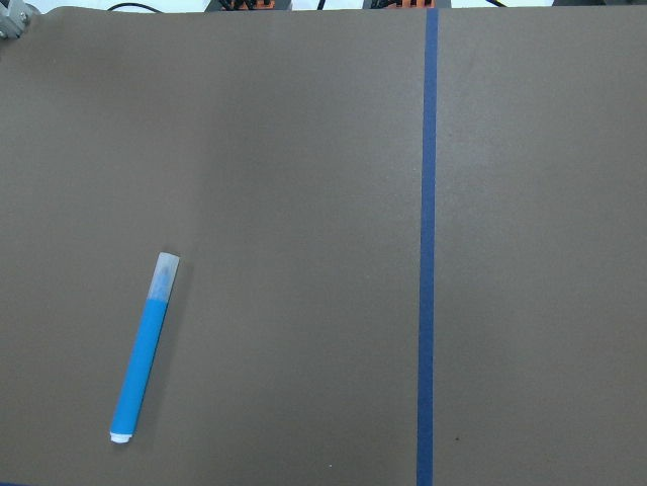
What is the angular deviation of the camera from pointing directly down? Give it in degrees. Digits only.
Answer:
17
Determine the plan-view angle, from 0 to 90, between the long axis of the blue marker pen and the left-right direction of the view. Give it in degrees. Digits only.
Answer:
80
